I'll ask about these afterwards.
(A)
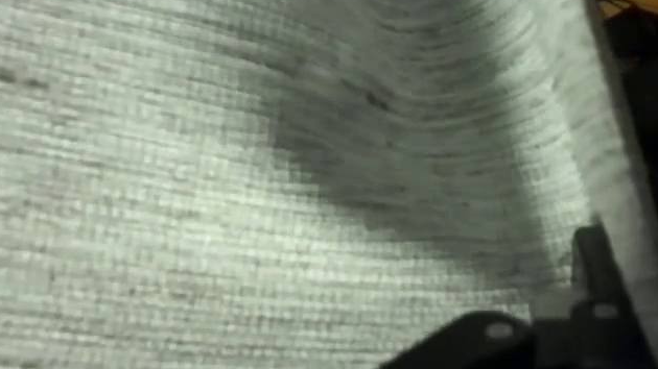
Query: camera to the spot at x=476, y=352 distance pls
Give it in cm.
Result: Depth: 11.2 cm.
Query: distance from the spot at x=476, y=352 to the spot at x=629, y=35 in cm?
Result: 166.9 cm
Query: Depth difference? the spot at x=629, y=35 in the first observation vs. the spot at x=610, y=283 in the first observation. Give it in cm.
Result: Just about 148.0 cm.
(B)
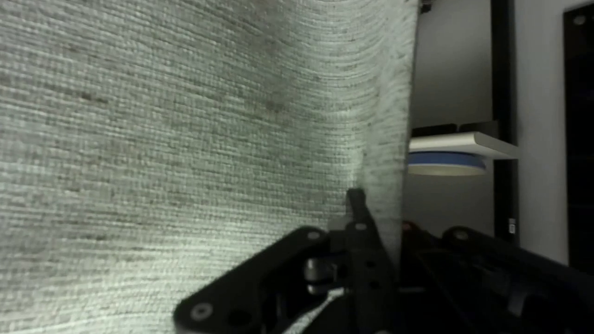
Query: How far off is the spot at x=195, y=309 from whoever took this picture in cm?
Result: Roughly 8.7 cm from the viewpoint.
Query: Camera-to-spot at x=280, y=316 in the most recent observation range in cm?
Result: Roughly 10.6 cm.
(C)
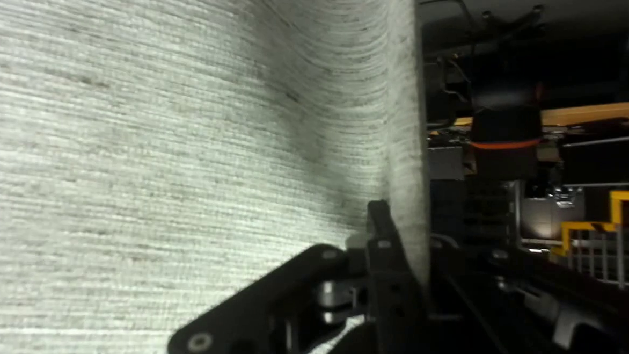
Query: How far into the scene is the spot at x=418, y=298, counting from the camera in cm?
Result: I'd estimate 9.5 cm.
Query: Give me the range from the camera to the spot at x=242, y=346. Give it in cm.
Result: Close to 8.7 cm.
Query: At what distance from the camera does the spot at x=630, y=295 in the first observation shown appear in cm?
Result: Around 12.7 cm.
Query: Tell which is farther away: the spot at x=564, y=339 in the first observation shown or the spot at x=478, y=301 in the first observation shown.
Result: The spot at x=478, y=301 in the first observation shown is the farther one.
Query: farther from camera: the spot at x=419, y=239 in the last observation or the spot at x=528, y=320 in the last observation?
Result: Farther: the spot at x=419, y=239 in the last observation
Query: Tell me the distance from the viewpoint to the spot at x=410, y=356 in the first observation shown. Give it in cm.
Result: 11.4 cm.
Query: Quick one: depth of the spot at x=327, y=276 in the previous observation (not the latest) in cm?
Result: Around 12.4 cm.
